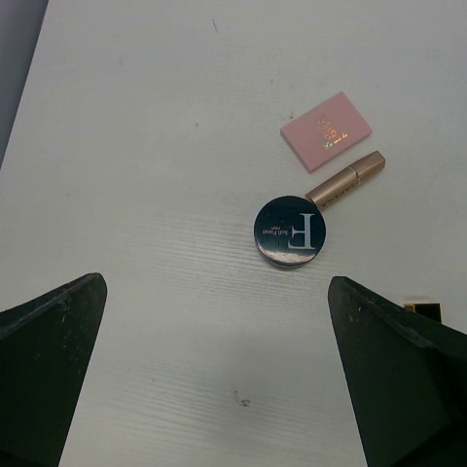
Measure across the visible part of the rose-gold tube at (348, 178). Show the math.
Real size ≈ 7.7 cm
Edge pixels: (313, 202), (382, 156)
Apparent size = sqrt((382 - 313)^2 + (202 - 156)^2) = 83 px
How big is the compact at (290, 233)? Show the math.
Real size ≈ 6.2 cm
Edge pixels: (273, 199), (305, 263)
Apparent size = sqrt((305 - 273)^2 + (263 - 199)^2) = 72 px
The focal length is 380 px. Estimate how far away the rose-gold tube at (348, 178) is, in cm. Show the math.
Depth = focal length * real size / apparent size = 380 * 7.7 / 83 = 35.3 cm
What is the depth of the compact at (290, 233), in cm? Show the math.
Depth = focal length * real size / apparent size = 380 * 6.2 / 72 = 32.7 cm
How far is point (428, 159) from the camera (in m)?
0.363
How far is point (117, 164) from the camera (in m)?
0.382
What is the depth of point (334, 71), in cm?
38.5
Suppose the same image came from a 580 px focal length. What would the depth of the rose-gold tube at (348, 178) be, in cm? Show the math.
Depth = focal length * real size / apparent size = 580 * 7.7 / 83 = 53.8 cm
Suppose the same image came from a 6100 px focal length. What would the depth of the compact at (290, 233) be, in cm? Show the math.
Depth = focal length * real size / apparent size = 6100 * 6.2 / 72 = 525.3 cm
